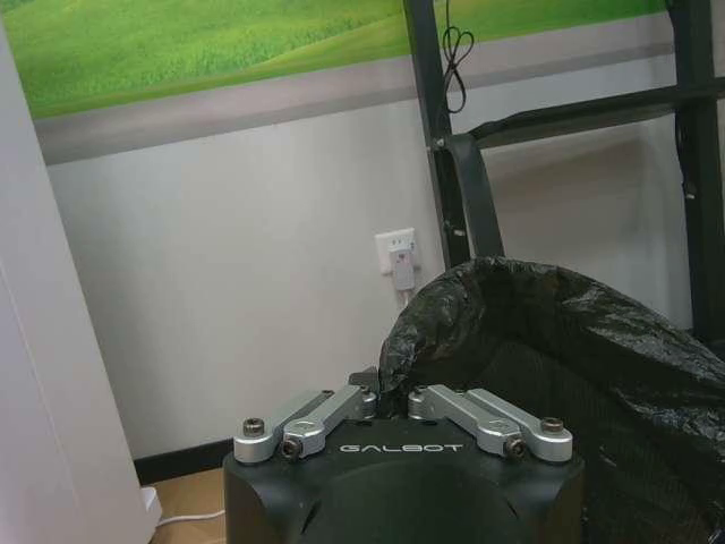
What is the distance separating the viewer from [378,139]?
903 mm

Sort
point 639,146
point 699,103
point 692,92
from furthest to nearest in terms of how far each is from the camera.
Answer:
1. point 639,146
2. point 699,103
3. point 692,92

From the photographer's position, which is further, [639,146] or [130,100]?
[639,146]

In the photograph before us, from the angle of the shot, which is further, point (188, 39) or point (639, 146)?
point (639, 146)

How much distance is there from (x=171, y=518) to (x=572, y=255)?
97.0 centimetres

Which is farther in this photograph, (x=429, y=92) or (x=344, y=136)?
(x=344, y=136)

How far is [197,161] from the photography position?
2.869 ft

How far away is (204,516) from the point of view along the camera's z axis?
0.81 meters

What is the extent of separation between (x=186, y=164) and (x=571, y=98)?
802mm

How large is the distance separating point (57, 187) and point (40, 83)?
19.1cm

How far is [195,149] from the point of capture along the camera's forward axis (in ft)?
2.85

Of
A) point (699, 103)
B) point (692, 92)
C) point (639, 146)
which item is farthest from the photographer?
point (639, 146)

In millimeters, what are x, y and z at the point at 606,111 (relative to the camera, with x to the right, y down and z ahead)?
(354, -244, 646)

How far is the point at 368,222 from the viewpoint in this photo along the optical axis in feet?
3.04

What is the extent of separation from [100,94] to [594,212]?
40.74 inches

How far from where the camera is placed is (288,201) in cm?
90.4

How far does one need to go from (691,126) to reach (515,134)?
0.42 m

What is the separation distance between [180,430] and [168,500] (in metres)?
0.14

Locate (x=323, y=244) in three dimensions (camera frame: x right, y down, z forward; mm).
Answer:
(-84, -71, 924)

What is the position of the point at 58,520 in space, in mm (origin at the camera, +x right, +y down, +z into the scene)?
(-343, 272, 498)

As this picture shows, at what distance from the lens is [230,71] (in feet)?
2.80

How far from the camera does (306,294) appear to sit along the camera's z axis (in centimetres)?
93.7

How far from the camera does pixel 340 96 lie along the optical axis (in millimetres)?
882
